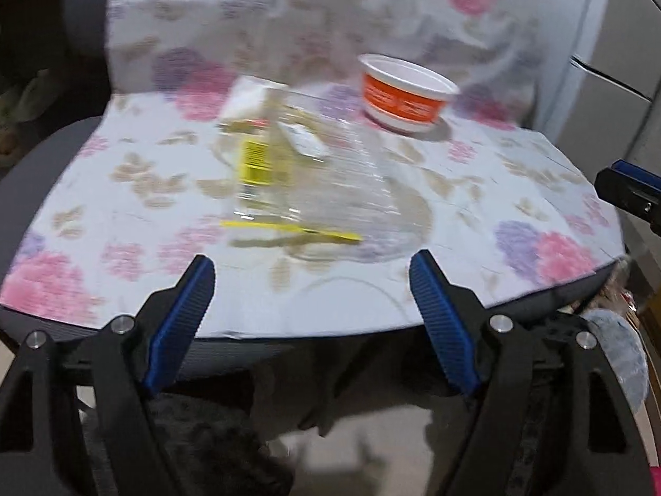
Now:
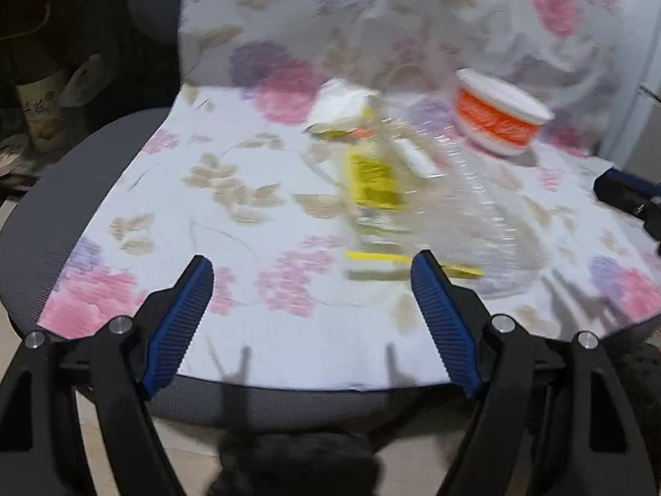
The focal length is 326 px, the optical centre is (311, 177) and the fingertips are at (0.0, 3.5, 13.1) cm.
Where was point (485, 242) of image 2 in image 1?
[368, 210]
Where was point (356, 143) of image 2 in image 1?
[252, 132]
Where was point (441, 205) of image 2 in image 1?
[325, 180]
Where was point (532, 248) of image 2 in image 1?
[422, 215]
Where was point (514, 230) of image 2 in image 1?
[402, 200]
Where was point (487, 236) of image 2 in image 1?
[371, 205]
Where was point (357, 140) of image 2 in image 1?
[253, 129]
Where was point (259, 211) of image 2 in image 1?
[168, 197]
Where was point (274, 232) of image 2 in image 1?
[178, 213]
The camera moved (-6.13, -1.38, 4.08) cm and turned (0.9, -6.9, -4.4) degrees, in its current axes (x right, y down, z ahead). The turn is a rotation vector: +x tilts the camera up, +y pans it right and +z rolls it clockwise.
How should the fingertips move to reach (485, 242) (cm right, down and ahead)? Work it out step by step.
Same point in image 1: (368, 210)
Lens distortion: too large to triangulate
Depth ≈ 24.1 cm
Right of the camera ≈ 14.6 cm
Down from the camera ≈ 5.4 cm
Offset = (right, down, depth) − fingertips = (14.6, 5.4, 24.1) − (0.0, 3.5, 13.1) = (14.6, 1.9, 11.0) cm
Between the fingers? no
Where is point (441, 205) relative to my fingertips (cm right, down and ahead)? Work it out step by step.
Same point in image 1: (325, 180)
Lens distortion: too large to triangulate
Depth ≈ 27.5 cm
Right of the camera ≈ 11.7 cm
Down from the camera ≈ 2.5 cm
Offset = (right, down, depth) − fingertips = (11.7, 2.5, 27.5) − (0.0, 3.5, 13.1) = (11.7, -1.0, 14.4) cm
Between the fingers? no
